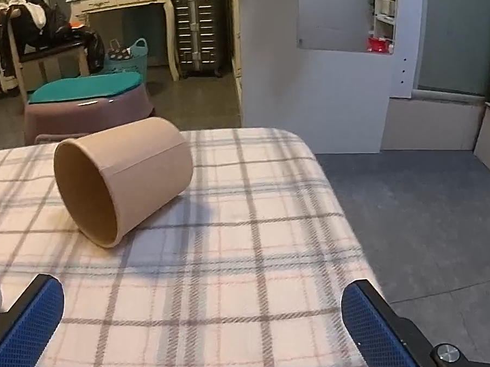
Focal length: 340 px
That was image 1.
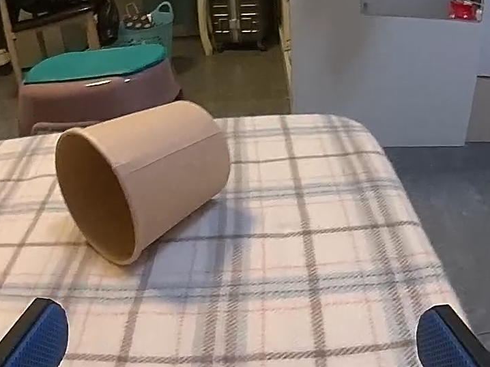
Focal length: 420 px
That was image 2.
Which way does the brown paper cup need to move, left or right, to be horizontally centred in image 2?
right

